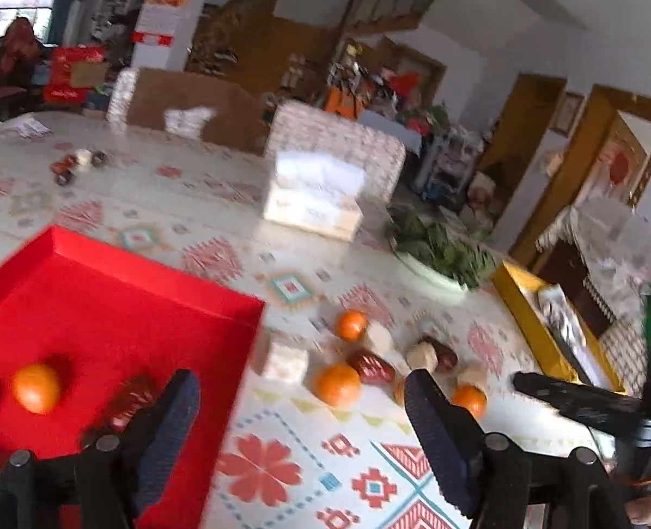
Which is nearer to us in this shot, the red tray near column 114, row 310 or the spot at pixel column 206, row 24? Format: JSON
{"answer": "red tray near column 114, row 310"}
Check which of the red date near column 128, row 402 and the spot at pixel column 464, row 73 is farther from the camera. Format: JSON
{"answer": "spot at pixel column 464, row 73"}
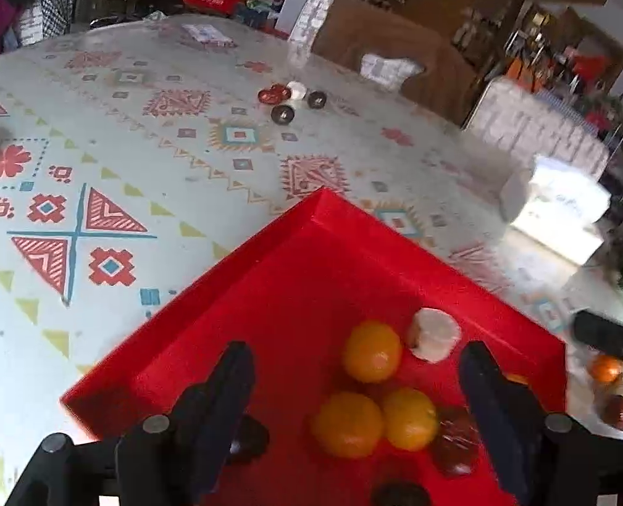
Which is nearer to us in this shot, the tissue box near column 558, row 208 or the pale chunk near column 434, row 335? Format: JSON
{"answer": "pale chunk"}
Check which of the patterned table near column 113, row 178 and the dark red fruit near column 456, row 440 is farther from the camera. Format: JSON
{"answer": "patterned table"}
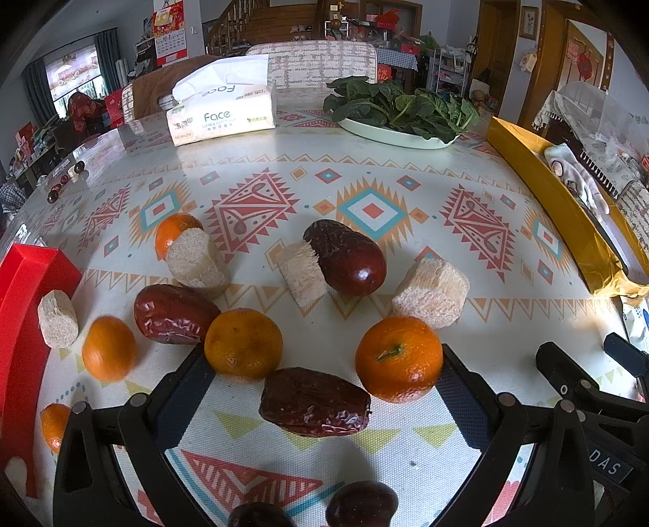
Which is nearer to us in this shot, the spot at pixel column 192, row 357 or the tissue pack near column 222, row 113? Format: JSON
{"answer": "spot at pixel column 192, row 357"}
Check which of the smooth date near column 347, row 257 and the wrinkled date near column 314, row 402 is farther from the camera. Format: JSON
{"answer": "smooth date"}
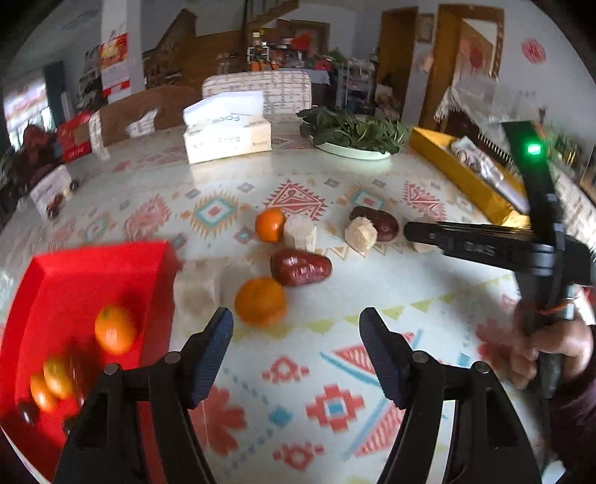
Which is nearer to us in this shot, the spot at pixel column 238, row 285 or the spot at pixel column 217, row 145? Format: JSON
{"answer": "spot at pixel column 238, row 285"}
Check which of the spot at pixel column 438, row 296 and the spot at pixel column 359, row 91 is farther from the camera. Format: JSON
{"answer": "spot at pixel column 359, row 91"}
